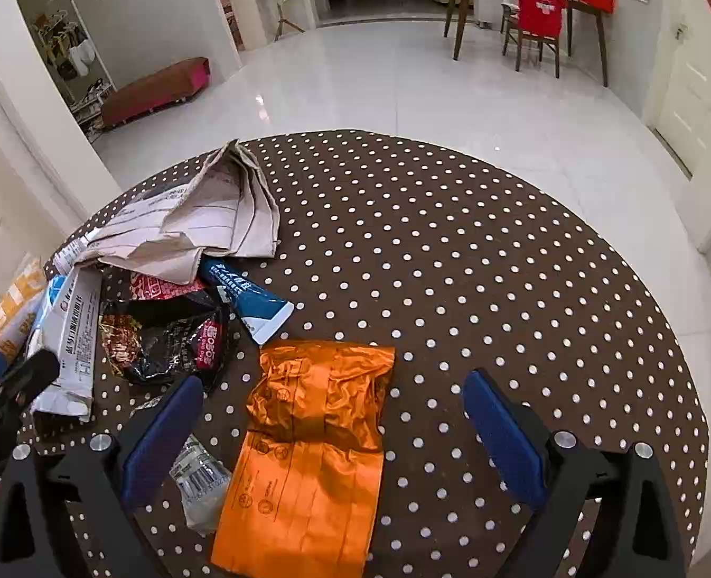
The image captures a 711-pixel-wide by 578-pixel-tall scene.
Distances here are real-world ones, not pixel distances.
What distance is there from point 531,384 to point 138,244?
222 mm

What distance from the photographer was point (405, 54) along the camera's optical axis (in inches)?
89.52

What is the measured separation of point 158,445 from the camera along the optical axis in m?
0.07

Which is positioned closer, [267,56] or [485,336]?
[485,336]

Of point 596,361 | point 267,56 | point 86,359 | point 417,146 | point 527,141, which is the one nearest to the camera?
point 596,361

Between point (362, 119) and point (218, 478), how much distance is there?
73.22 inches

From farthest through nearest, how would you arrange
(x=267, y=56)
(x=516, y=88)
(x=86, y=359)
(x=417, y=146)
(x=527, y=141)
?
1. (x=267, y=56)
2. (x=516, y=88)
3. (x=527, y=141)
4. (x=417, y=146)
5. (x=86, y=359)

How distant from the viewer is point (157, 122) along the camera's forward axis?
2298mm

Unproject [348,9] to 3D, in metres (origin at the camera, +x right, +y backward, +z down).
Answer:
(-0.020, -3.588, -4.183)

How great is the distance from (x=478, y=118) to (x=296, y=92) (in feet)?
4.25

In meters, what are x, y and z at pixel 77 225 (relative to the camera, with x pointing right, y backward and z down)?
(-1.557, -1.325, -0.355)

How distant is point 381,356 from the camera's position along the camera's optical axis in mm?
132

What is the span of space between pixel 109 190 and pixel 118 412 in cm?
197.6

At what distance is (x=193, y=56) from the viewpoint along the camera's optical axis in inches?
91.88

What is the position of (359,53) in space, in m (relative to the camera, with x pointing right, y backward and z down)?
(0.072, -2.393, -2.108)

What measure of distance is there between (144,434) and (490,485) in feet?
0.41

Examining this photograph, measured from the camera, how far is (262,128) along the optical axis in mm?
1780

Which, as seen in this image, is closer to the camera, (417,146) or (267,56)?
(417,146)

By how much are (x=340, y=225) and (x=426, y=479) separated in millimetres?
140

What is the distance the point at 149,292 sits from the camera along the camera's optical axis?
0.16 metres

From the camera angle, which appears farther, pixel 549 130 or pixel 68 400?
pixel 549 130

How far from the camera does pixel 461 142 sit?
4.745 feet

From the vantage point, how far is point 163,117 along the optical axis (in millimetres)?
2336
